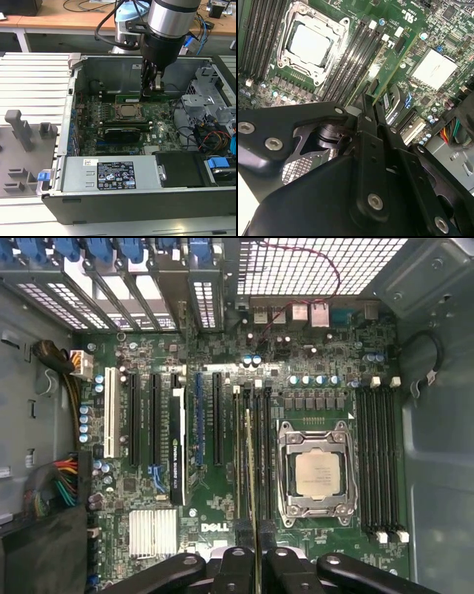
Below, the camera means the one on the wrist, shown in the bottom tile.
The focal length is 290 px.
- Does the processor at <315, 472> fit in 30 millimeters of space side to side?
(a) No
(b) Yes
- a
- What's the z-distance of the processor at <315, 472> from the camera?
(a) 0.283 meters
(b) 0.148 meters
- a
